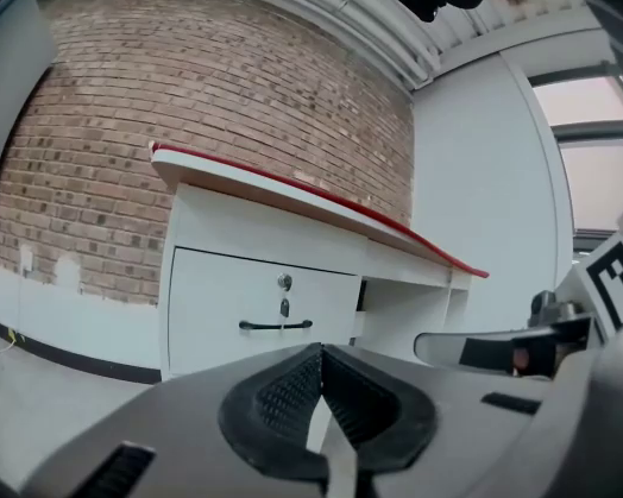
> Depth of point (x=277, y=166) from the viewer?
approximately 83.9 cm
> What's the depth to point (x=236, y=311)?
approximately 22.9 cm
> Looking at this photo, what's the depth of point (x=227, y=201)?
approximately 22.4 cm
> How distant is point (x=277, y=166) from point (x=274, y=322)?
approximately 78.7 cm
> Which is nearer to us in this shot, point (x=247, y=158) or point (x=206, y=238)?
point (x=206, y=238)
